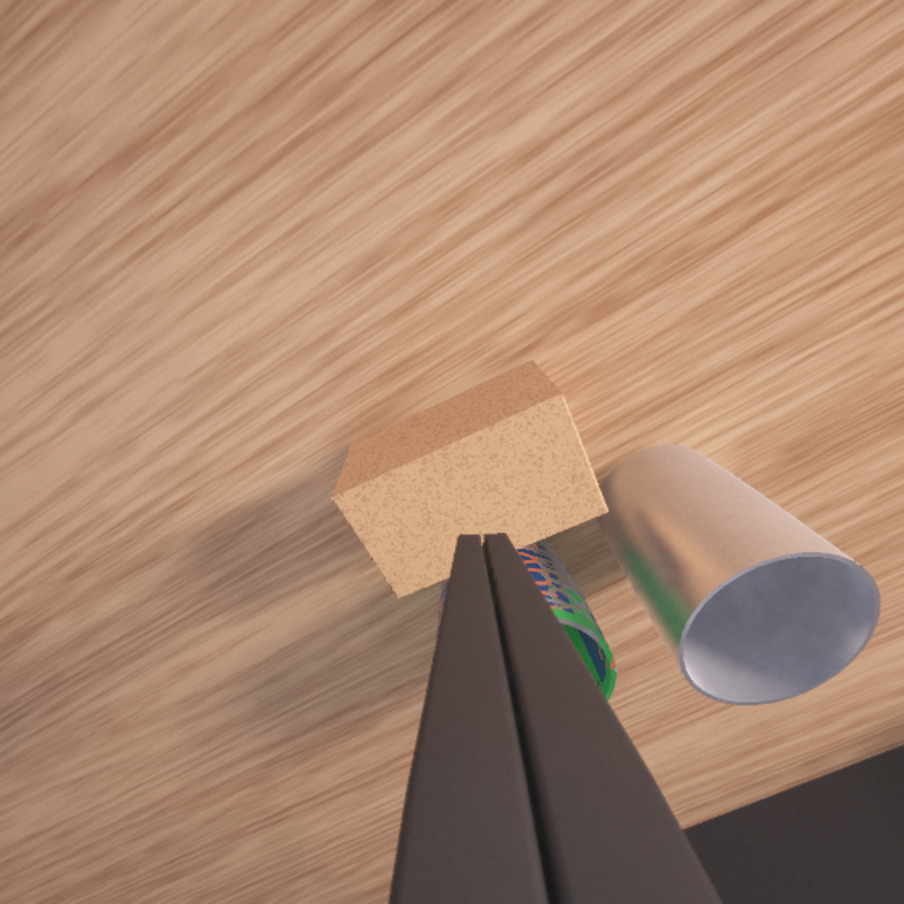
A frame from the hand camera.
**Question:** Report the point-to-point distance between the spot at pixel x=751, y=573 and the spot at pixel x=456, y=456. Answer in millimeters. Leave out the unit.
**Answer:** 117

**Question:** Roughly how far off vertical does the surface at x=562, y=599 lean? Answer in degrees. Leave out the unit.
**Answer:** 2

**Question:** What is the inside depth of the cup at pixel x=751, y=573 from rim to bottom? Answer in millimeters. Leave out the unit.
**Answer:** 63

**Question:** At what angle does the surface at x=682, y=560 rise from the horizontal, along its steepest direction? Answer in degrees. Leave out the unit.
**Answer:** 90

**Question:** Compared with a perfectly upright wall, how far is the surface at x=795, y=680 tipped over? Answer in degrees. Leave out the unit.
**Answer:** 0

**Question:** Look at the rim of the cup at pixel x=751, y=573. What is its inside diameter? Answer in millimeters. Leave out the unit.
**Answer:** 50

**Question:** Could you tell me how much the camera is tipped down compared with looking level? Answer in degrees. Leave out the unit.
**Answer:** 66

